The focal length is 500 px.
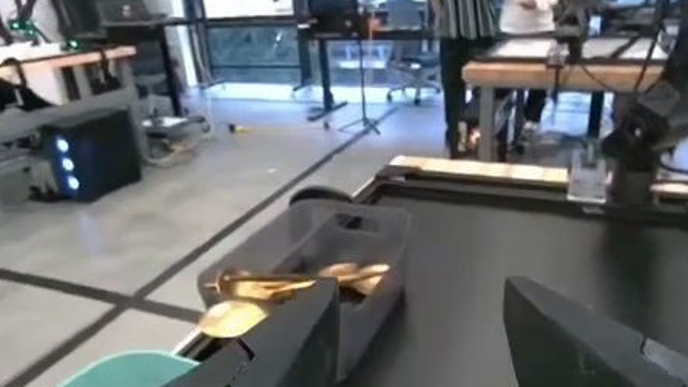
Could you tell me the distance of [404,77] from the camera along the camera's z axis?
439.1 centimetres

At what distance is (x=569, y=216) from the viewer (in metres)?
0.662

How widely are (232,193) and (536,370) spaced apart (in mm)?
3161

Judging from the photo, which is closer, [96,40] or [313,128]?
[96,40]

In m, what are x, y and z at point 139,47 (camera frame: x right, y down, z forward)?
(-1.560, -1.120, 3.972)

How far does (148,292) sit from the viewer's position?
2174mm

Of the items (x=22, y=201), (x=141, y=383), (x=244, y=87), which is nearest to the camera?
(x=141, y=383)

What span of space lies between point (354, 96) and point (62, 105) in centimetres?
235.1

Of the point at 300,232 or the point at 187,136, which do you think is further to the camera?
the point at 187,136

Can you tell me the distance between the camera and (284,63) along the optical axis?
4785 millimetres

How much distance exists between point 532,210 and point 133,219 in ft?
8.789

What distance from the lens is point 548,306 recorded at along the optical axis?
0.278ft

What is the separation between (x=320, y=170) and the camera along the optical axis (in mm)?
3412

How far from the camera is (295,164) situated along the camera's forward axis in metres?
3.600

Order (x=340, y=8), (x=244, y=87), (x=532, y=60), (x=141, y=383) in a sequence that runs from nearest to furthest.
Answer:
(x=141, y=383), (x=532, y=60), (x=340, y=8), (x=244, y=87)

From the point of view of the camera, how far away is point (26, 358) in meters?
1.823

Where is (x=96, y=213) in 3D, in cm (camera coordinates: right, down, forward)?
(-146.4, 12.2, 305.3)

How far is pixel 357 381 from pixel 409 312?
107 mm

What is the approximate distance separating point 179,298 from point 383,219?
1.780 metres

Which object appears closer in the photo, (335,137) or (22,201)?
(22,201)

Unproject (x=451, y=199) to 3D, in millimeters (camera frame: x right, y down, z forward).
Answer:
(164, 10, 753)

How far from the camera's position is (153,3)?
13.243ft

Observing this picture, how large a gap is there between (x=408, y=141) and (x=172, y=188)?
5.683 feet
